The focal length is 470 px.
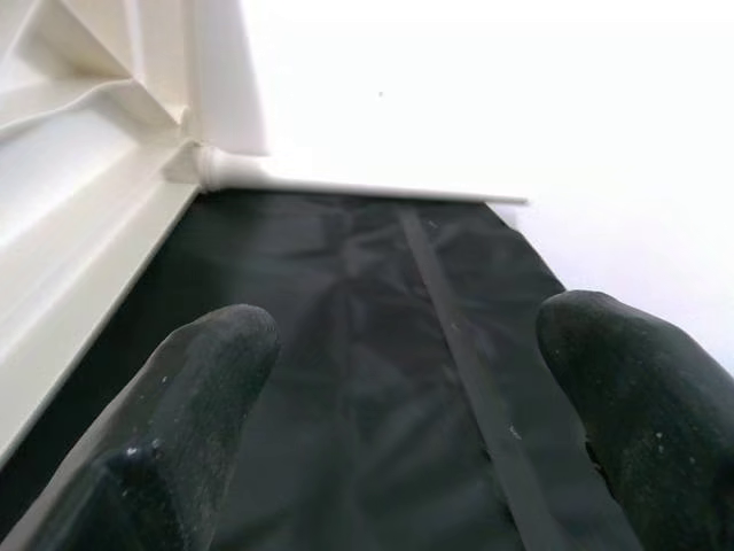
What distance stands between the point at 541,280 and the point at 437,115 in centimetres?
22.2

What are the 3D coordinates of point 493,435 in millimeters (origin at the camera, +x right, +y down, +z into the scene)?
(73, 95, 268)

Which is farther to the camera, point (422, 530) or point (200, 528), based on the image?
point (422, 530)

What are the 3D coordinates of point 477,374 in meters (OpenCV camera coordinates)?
(0.075, 0.071, 0.316)

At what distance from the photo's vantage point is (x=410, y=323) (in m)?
0.37

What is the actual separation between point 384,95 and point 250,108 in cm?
15.1

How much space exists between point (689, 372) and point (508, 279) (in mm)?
384

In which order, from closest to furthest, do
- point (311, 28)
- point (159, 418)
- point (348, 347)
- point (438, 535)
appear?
point (159, 418) < point (438, 535) < point (348, 347) < point (311, 28)

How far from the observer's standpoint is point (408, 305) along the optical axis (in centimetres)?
38.7

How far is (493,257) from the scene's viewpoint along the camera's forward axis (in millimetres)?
473

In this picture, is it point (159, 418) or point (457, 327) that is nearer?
point (159, 418)

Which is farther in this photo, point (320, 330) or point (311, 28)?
point (311, 28)

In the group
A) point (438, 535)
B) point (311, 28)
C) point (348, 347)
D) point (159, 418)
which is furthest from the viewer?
point (311, 28)

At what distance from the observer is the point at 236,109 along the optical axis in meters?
0.52

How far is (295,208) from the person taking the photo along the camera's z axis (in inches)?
20.42

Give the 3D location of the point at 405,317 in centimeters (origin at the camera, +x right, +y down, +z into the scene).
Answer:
(3.0, 3.8, 37.3)

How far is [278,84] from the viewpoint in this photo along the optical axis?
20.14 inches

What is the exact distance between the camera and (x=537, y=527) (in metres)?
0.22

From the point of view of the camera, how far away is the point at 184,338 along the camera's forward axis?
7.5cm

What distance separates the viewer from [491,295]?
0.41 metres

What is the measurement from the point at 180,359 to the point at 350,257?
0.38 metres

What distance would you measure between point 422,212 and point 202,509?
1.631ft
